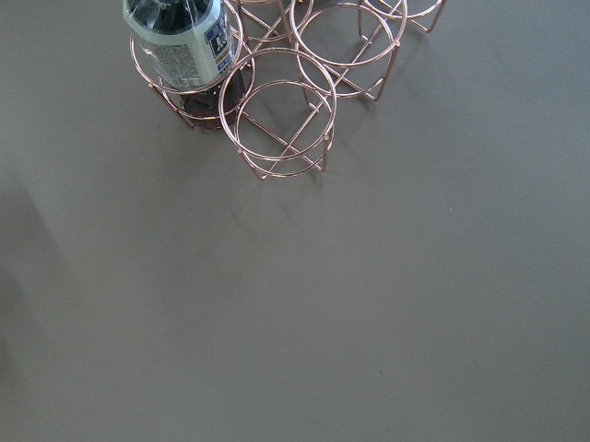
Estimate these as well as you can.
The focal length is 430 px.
### How much distance separates the camera from the spot at pixel (157, 310)?
~42.1 centimetres

### What distance is the spot at pixel (181, 129) from the camera at?
~43.8 centimetres

### Estimate the distance between the camera and the spot at pixel (87, 180).
~43.8 centimetres

### Estimate how far from the lens the spot at pixel (393, 428) is.
~39.8 centimetres

